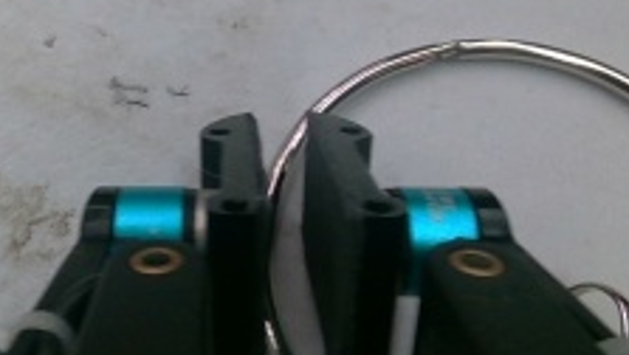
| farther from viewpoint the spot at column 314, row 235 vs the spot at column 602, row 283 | spot at column 602, row 283 |
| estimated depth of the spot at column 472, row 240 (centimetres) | 8 |
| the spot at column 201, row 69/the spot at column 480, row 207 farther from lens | spot at column 201, row 69 |
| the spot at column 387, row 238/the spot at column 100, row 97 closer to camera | spot at column 387, row 238 |
